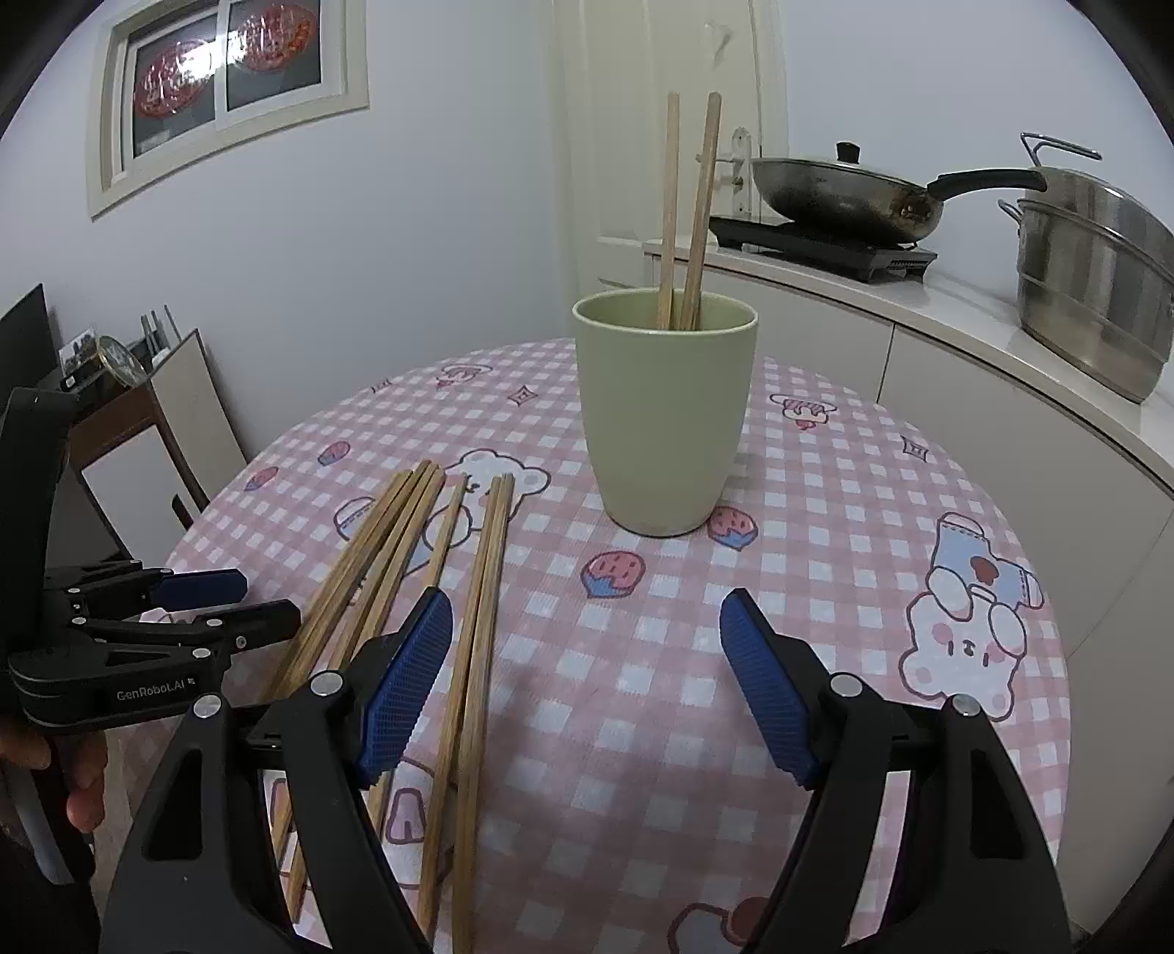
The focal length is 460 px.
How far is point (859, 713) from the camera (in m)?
0.063
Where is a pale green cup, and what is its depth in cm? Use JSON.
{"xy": [662, 398], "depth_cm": 16.4}
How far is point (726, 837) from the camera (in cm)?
10.2
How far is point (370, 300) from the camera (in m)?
1.321
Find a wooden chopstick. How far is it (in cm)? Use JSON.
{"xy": [690, 306], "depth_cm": 19.9}
